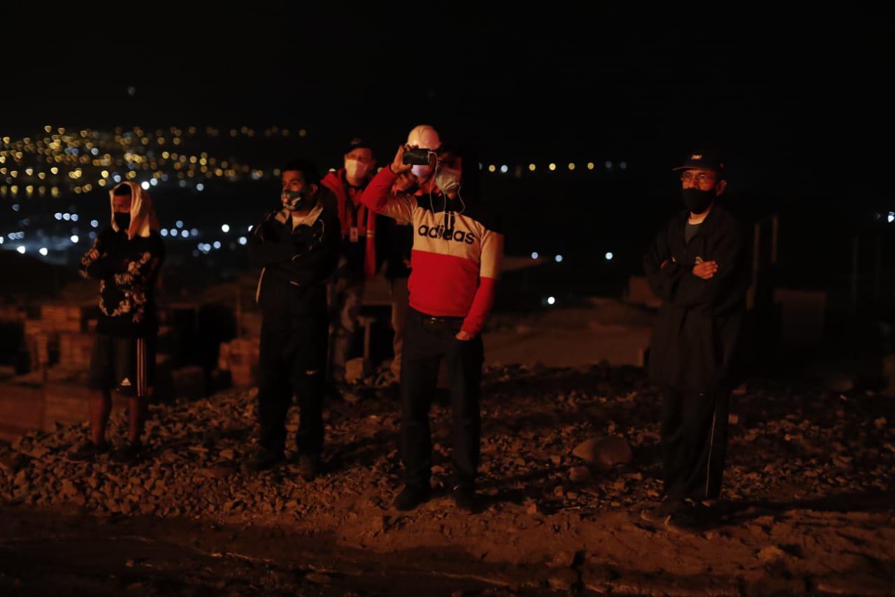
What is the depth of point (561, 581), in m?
4.371
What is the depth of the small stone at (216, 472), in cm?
614.5
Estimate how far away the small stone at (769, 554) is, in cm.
443.0
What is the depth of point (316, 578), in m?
4.604
